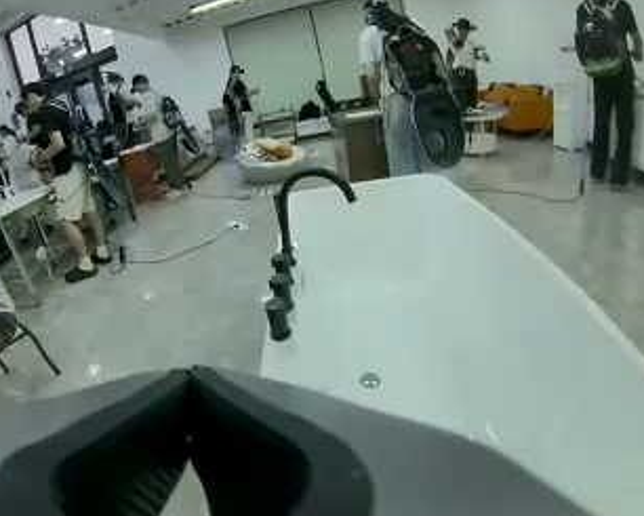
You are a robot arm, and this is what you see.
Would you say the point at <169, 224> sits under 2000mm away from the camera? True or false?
false
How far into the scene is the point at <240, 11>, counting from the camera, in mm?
4532mm from the camera.
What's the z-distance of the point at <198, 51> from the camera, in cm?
Depth: 468.1cm.
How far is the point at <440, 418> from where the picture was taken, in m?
It's about 0.974m away.
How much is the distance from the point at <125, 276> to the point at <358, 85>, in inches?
Roughly 210.7in.
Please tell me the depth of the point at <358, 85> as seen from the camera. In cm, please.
The point at <358, 85> sits about 561.7cm away.
